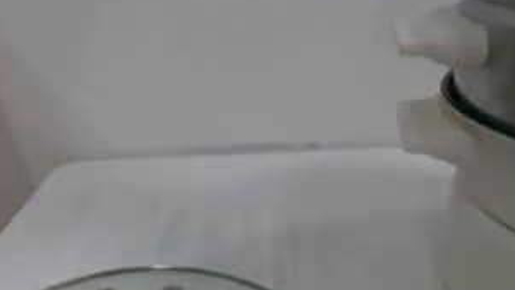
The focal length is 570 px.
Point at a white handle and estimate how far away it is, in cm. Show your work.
Position in the image: (445, 38)
Endpoints: (395, 37), (486, 37)
Size in the image = 486 - 395 = 91 px
Real size ≈ 4.7 cm
Distance from the camera = focal length · real size / size in the image = 570 · 4.7 / 91 = 29.4 cm
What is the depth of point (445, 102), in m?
0.345
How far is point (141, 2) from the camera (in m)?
0.655
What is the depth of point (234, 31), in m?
0.654
